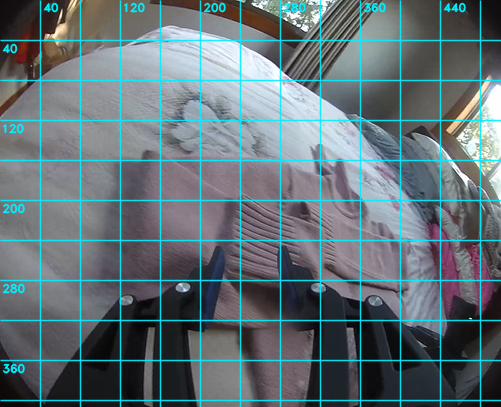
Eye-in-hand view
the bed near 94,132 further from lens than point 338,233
Nope.
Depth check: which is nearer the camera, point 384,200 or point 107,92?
Point 107,92.
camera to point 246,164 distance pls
24.3 cm.
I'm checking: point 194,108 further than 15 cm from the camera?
Yep.
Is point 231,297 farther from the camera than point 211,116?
Nope.
